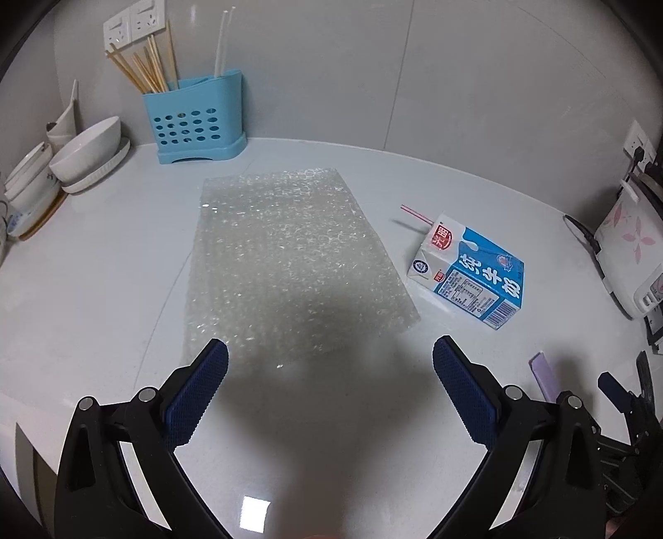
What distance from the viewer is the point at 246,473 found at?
125 mm

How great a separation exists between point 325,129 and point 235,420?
15.87 inches

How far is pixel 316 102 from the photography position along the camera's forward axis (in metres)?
0.329

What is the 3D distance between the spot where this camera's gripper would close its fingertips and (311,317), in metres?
0.073

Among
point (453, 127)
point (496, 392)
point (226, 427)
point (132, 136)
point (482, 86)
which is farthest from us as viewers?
point (132, 136)

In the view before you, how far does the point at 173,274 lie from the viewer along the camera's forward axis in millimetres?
214

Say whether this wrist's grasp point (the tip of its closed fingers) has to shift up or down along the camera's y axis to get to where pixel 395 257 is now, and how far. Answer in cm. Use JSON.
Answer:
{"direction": "up", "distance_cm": 5.0}

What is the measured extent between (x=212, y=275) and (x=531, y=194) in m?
0.562

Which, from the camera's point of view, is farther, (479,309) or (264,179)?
(264,179)

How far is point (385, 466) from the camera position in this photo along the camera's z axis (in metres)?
0.136

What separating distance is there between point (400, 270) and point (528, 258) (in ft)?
0.690

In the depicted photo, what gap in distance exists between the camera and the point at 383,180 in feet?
1.085

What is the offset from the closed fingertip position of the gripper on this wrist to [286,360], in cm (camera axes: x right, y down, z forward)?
(-3.2, 3.0, 4.9)

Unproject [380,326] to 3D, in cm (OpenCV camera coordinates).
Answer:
(4.2, 4.3, 20.2)

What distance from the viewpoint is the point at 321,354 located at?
18.5cm

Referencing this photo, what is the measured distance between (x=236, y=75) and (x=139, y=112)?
0.852 feet

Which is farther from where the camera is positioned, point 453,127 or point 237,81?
point 453,127

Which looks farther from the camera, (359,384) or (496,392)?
(359,384)

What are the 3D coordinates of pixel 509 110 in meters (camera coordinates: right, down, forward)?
(0.287, -0.259, 0.266)

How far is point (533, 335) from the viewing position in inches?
7.98

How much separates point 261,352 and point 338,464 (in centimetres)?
10.0

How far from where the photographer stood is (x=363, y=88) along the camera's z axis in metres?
0.302

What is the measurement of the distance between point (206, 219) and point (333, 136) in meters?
0.246

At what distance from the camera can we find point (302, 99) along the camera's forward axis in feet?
1.068

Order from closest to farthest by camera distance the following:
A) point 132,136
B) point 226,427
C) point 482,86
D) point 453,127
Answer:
point 226,427 < point 482,86 < point 453,127 < point 132,136

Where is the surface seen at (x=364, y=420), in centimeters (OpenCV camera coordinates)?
(2.4, 10.3, 15.7)

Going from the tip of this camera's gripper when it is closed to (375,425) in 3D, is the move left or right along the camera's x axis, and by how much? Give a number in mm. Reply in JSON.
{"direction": "right", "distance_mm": 33}
